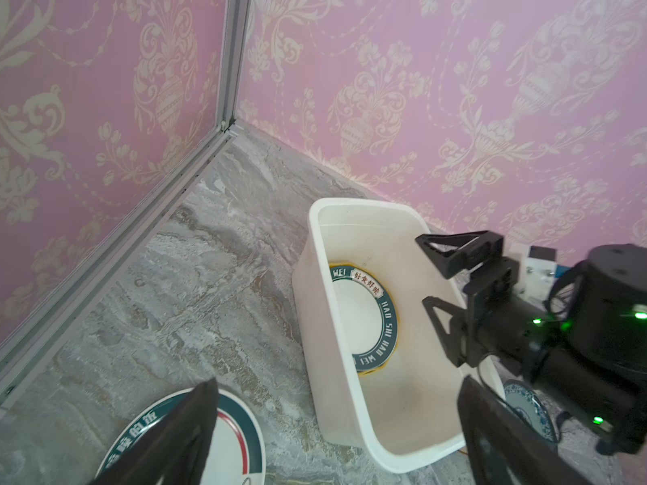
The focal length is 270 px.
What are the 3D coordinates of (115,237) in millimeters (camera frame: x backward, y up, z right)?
(-500, 9, -365)

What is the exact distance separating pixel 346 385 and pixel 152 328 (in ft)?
0.975

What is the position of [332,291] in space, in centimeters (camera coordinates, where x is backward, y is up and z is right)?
(-34.2, -5.7, 1.2)

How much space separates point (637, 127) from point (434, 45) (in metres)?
0.446

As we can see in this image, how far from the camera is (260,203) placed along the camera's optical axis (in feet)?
1.974

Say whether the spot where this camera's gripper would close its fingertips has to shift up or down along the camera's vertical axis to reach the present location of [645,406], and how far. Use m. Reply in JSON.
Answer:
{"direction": "down", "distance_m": 0.047}

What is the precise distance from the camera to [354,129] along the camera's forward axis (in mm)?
681

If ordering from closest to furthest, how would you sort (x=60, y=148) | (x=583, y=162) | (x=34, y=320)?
(x=60, y=148) → (x=34, y=320) → (x=583, y=162)

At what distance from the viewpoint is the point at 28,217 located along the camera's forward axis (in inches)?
13.36

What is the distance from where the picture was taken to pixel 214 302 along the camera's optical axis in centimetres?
46.0

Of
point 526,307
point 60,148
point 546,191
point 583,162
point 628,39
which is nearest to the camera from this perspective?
point 526,307

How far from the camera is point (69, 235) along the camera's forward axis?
0.413 metres

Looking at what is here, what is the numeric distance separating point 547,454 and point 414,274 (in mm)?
443

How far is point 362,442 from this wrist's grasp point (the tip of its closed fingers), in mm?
225

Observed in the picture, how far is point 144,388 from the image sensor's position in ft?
1.225

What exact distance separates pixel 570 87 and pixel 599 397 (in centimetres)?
58.7

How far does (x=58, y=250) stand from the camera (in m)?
0.408

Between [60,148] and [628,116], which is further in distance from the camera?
[628,116]

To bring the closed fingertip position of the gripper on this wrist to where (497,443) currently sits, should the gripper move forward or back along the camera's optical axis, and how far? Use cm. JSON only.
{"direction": "back", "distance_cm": 2.4}

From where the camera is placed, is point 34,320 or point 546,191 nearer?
point 34,320

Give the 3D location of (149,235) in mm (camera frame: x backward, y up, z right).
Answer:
(-483, 11, -296)

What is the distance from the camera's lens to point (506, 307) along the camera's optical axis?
0.784 feet

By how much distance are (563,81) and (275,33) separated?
588mm

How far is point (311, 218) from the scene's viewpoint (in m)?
0.395

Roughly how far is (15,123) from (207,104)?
410mm

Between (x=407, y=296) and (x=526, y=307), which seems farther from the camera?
(x=407, y=296)

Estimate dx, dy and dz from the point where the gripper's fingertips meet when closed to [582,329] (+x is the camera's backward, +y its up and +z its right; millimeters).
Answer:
(-76, -4, 167)
